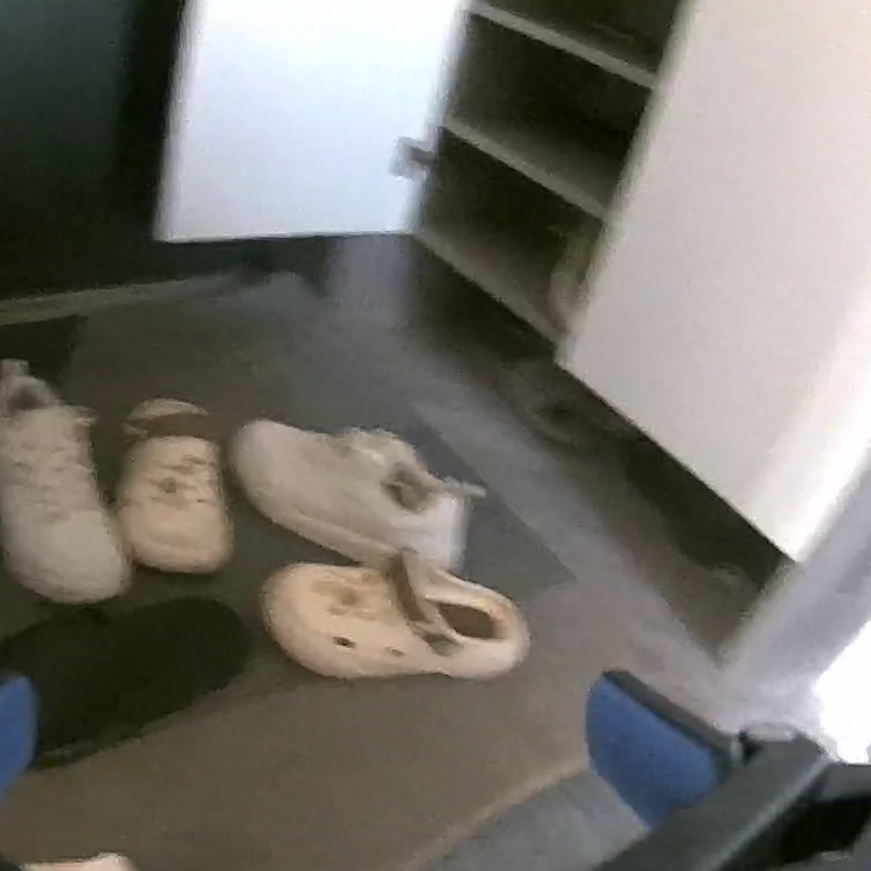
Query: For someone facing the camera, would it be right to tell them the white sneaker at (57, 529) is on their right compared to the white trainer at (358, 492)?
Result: Yes
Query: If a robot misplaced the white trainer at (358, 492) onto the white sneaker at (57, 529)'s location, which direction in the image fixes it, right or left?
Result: Right
